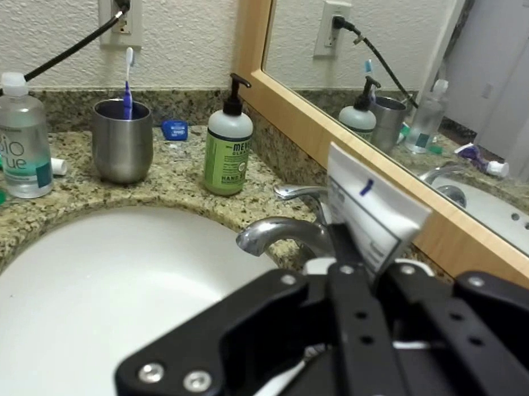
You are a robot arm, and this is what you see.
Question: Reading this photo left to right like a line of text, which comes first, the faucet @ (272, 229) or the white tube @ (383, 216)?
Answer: The faucet

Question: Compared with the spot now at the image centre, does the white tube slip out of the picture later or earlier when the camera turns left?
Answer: Earlier

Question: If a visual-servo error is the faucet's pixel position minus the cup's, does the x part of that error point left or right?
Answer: Right

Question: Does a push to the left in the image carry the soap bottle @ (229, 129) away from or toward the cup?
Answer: Toward

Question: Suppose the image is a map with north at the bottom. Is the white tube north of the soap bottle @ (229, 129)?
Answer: Yes

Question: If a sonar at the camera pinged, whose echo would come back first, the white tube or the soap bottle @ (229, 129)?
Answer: The white tube

